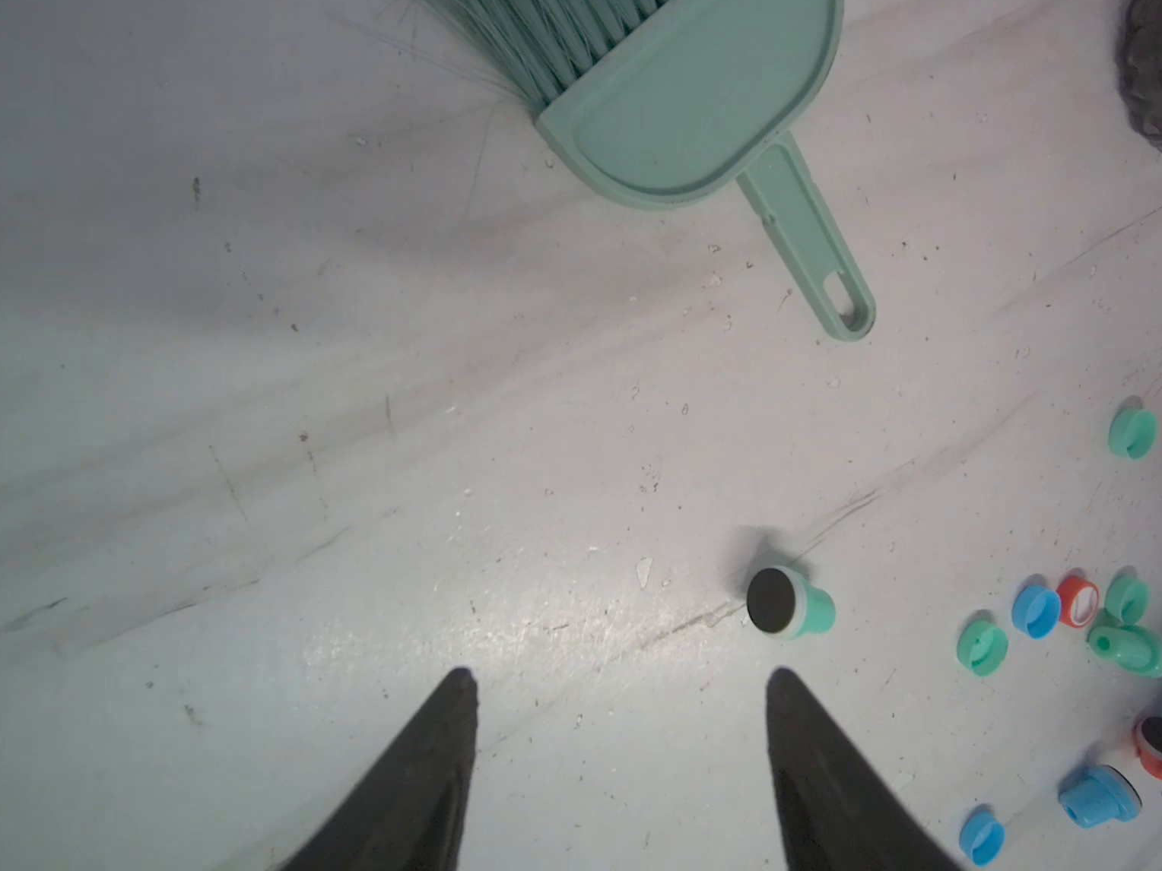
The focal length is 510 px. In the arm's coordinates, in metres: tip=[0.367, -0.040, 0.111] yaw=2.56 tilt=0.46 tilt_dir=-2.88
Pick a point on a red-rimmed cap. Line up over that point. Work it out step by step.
Red-rimmed cap: pixel (1078, 593)
Going straight down, the gripper lands at: (547, 523)
Error right in the picture ≈ 0.293 m
Error up in the picture ≈ -0.071 m
Picture right, in the arm's axes = (cos(yaw), sin(yaw)) = (cos(2.56), sin(2.56)) = (-0.836, 0.549)
Picture up, in the arm's axes = (-sin(yaw), cos(yaw)) = (-0.549, -0.836)
Move = error right · picture right + error up · picture up = 0.293 · (-0.836, 0.549) + (-0.071) · (-0.549, -0.836) = (-0.206, 0.220) m
Goal = tip + move = (0.367, -0.040) + (-0.206, 0.220) = (0.161, 0.180) m
Length of the move = √((-0.206)² + 0.220²) = 0.301 m
Lined up before the move (within 0.02 m)? 0.301 ≥ 0.02, so no
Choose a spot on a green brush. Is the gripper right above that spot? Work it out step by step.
Green brush: pixel (668, 61)
Going straight down, the gripper lands at: (547, 523)
Error right in the picture ≈ 0.039 m
Error up in the picture ≈ 0.144 m
Picture right, in the arm's axes = (cos(yaw), sin(yaw)) = (cos(2.56), sin(2.56)) = (-0.836, 0.549)
Picture up, in the arm's axes = (-sin(yaw), cos(yaw)) = (-0.549, -0.836)
Move = error right · picture right + error up · picture up = 0.039 · (-0.836, 0.549) + 0.144 · (-0.549, -0.836) = (-0.112, -0.099) m
Goal = tip + move = (0.367, -0.040) + (-0.112, -0.099) = (0.255, -0.139) m
Length of the move = √((-0.112)² + (-0.099)²) = 0.149 m
Lined up (within 0.02 m)? 0.149 ≥ 0.02, so no
